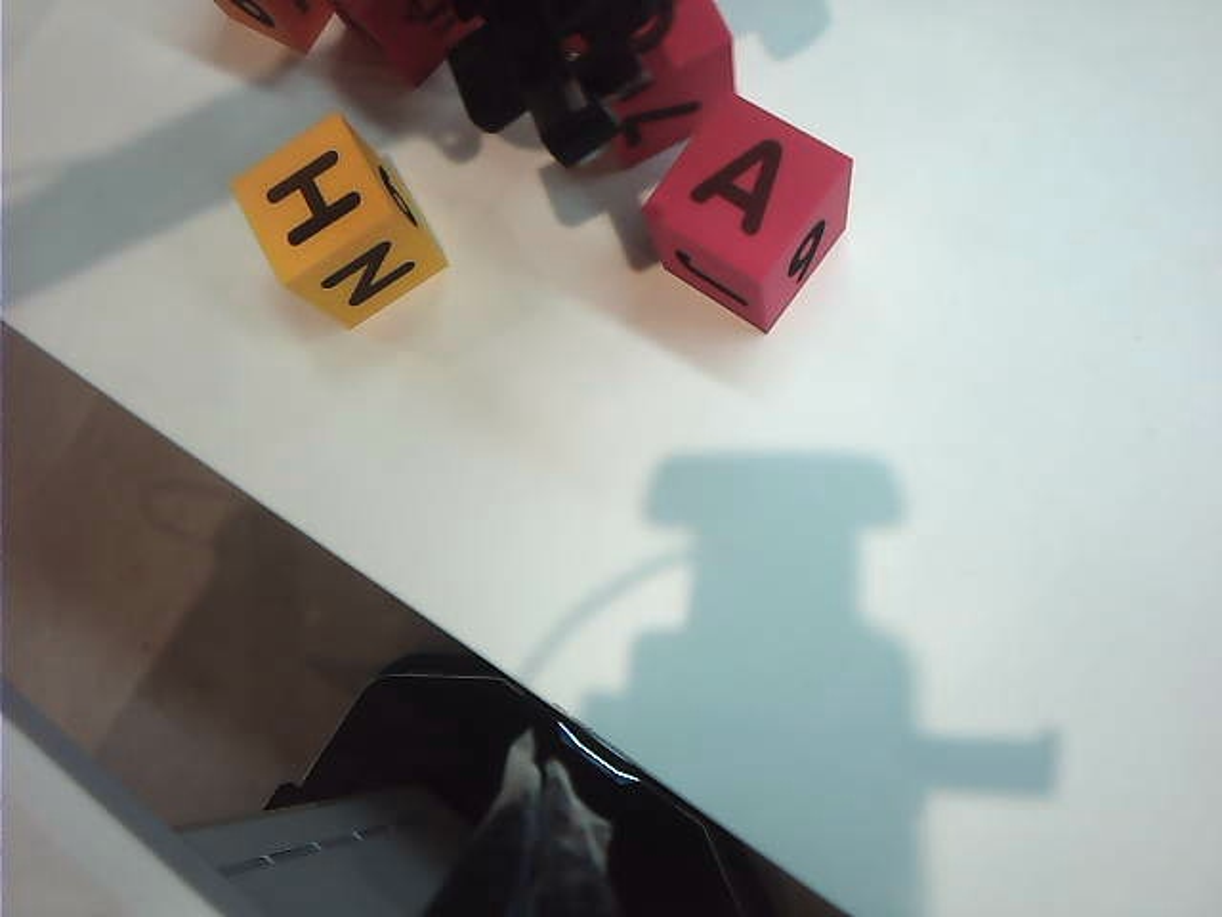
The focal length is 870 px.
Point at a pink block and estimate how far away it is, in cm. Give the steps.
Pixel: (749, 211)
Edges: (698, 287), (801, 132)
Size in the image = √((801 - 698)² + (287 - 132)²) = 186 px
Real size ≈ 6.5 cm
Distance = focal length · real size / size in the image = 870 · 6.5 / 186 = 30.4 cm
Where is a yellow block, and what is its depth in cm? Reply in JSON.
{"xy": [337, 220], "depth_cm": 31.6}
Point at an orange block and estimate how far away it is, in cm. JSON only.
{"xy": [291, 33], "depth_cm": 38.2}
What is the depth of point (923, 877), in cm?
28.4
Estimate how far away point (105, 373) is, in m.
0.385
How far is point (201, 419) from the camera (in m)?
0.371
